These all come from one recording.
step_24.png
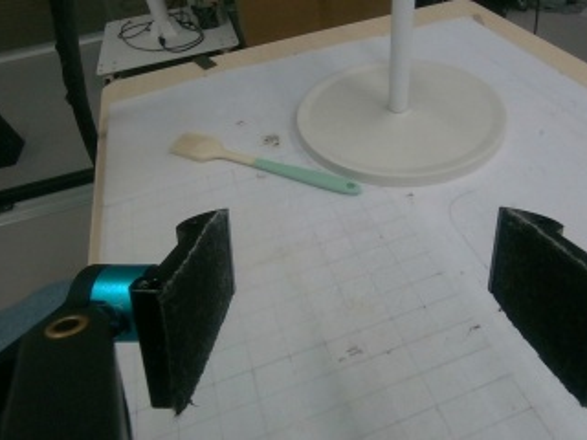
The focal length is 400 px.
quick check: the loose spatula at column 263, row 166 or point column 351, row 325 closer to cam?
point column 351, row 325

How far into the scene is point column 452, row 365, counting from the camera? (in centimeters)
23.1cm

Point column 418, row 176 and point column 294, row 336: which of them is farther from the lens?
point column 418, row 176

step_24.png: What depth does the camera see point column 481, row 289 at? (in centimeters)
26.2cm

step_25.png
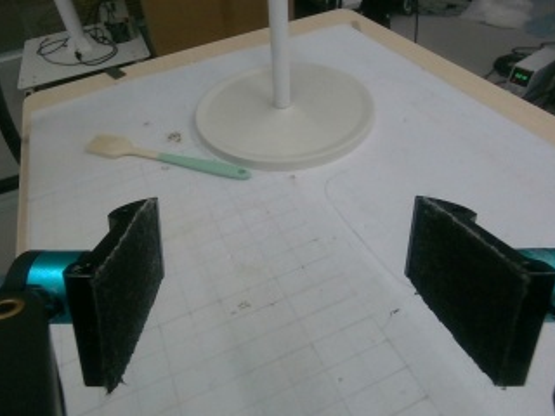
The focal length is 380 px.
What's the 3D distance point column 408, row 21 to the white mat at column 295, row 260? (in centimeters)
231.5cm

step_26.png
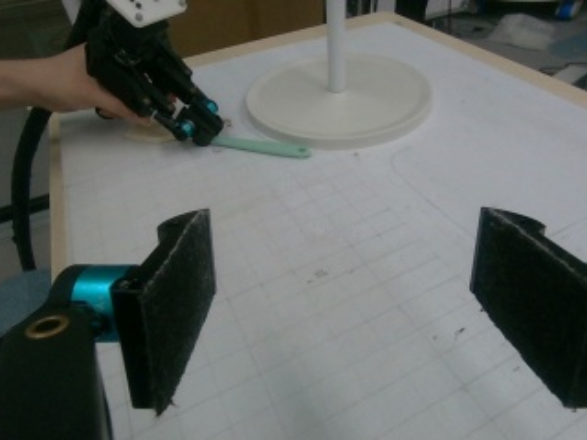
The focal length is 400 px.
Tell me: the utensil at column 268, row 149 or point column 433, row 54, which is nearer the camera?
the utensil at column 268, row 149

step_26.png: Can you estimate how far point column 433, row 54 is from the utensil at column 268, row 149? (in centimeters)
30.3cm

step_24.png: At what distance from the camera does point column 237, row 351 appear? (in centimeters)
25.9cm

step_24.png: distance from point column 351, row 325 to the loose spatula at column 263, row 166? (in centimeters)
18.3cm

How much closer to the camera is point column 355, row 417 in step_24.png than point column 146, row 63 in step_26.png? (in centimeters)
15.9cm

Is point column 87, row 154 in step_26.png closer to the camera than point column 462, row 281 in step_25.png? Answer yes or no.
no

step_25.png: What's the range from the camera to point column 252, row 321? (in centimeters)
27.1cm

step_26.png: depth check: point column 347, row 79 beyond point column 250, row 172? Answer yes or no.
yes

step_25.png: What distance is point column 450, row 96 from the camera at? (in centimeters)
46.3cm

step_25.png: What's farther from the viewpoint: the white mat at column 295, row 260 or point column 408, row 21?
point column 408, row 21

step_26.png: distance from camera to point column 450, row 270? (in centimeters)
26.5cm

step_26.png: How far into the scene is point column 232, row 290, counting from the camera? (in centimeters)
27.0cm

